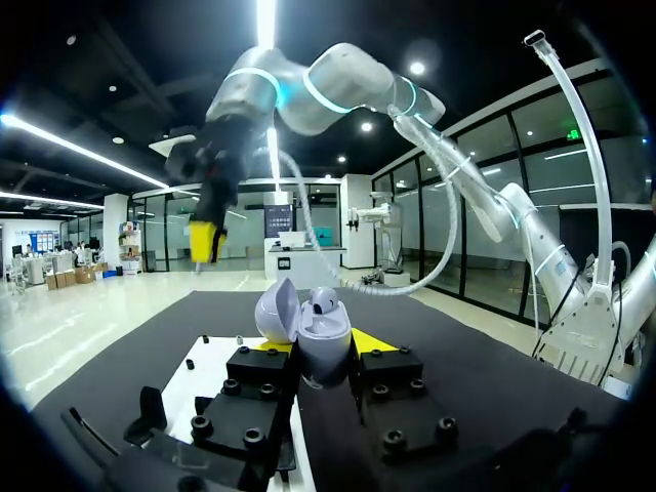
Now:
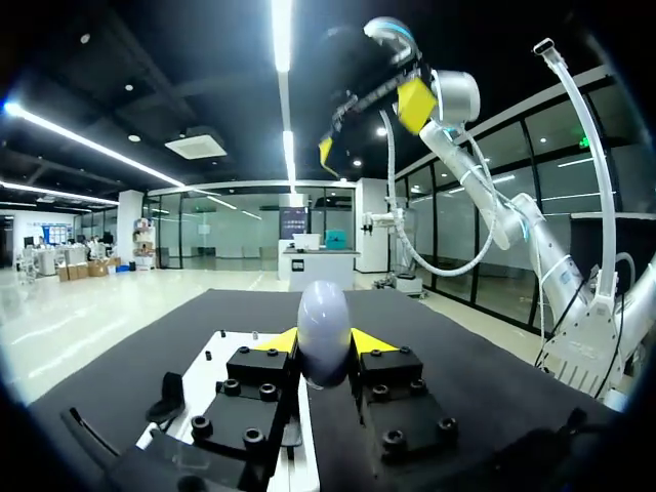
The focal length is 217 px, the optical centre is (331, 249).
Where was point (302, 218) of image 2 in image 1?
[287, 216]
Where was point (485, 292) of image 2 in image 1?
[473, 284]
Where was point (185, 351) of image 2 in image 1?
[170, 357]
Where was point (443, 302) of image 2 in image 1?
[432, 296]
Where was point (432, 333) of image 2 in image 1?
[426, 329]
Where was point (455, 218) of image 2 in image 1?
[441, 212]
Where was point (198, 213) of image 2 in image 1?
[183, 215]
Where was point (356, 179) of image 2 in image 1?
[340, 176]
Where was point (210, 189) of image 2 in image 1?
[194, 189]
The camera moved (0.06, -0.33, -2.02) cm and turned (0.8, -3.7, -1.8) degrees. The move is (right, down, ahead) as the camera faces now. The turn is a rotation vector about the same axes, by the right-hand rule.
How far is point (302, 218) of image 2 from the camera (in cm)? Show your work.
Same point in image 1: (287, 216)
Lens distortion: small
Corrected for the turn = (287, 216) rotated by (-0.8, 3.7, 1.8) degrees = (302, 218)
Disparity in x = 302 − 302 = 0 px, too small to triangulate
Depth by eye ≈ 415.6 cm
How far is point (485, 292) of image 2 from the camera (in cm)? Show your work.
Same point in image 1: (473, 284)
Lens distortion: too large to triangulate
Depth by eye ≈ 223.7 cm
